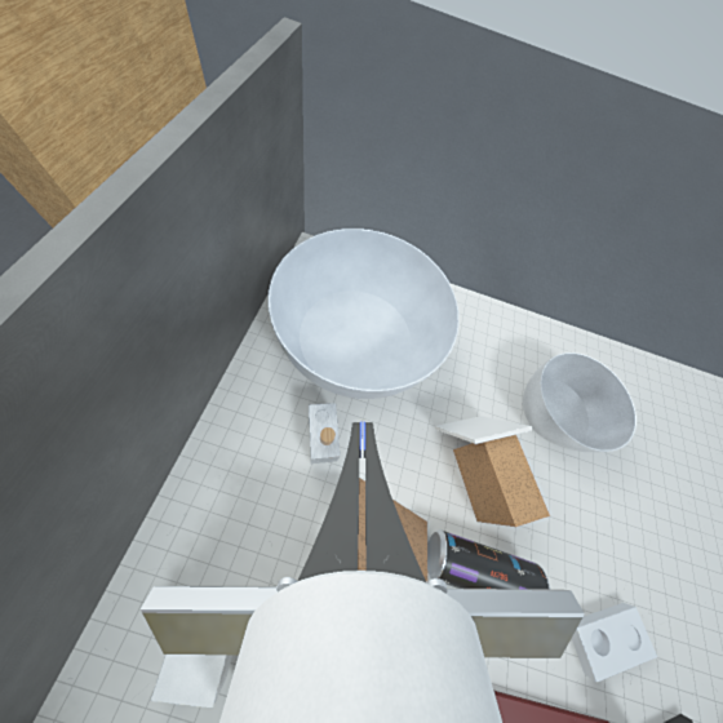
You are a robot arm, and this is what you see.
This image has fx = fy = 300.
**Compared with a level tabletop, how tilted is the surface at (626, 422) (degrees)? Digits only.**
86

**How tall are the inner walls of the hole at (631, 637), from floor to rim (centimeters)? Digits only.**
0.3

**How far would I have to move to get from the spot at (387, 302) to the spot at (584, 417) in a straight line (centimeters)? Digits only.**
37.6

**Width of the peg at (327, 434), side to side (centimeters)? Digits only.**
1.8

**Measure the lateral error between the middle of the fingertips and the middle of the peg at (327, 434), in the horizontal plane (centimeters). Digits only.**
3.4

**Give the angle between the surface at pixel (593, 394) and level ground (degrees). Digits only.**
70

